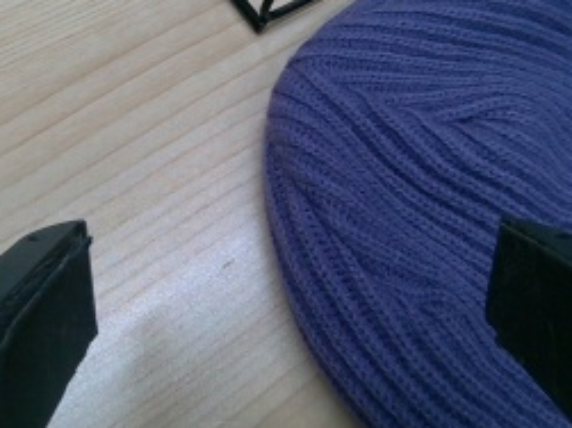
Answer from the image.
Relative to the camera, the beanie located at (488, 135) sits at a depth of 6 inches.
In this photo, of pixel (456, 376) and pixel (254, 44), the more distant one is pixel (254, 44).
From the camera's viewpoint, the farther of pixel (1, 228) and pixel (281, 30) is pixel (281, 30).
Looking through the camera, pixel (306, 71) is about 6 inches away.
